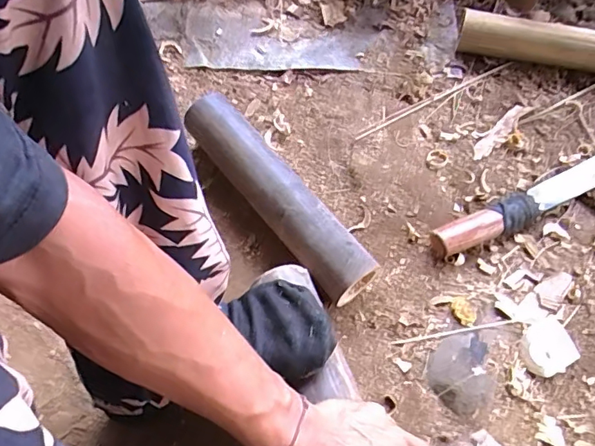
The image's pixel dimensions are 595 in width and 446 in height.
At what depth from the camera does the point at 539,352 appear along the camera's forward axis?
520 millimetres

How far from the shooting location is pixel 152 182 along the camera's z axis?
1.111 feet

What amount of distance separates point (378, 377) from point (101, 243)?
357mm

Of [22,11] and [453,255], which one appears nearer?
[22,11]

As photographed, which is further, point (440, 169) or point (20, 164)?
point (440, 169)

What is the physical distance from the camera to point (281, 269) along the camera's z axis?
509 millimetres

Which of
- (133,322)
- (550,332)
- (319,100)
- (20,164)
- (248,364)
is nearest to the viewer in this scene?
(20,164)

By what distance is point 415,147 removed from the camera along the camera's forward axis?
65.2cm

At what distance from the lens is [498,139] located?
2.176 ft

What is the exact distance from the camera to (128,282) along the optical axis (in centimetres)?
27.1

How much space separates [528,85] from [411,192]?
0.255 m

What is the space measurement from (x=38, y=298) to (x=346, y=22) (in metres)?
0.626

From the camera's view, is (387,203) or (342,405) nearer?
(342,405)

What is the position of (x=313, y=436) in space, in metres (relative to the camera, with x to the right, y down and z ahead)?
(0.011, 0.150, 0.351)

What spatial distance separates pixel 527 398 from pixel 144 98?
0.462 metres

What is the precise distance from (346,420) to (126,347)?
0.182 meters

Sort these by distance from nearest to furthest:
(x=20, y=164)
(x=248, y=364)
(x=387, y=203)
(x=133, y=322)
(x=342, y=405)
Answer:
(x=20, y=164) → (x=133, y=322) → (x=248, y=364) → (x=342, y=405) → (x=387, y=203)

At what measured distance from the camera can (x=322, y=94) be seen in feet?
2.267

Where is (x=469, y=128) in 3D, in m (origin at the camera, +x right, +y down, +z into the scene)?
(0.233, -0.128, 0.670)

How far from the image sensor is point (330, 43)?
73.1 centimetres

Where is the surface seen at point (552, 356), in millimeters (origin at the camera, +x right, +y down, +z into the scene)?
(269, 141, 522)

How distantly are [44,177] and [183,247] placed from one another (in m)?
0.130

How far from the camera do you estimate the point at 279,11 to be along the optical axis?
0.750m
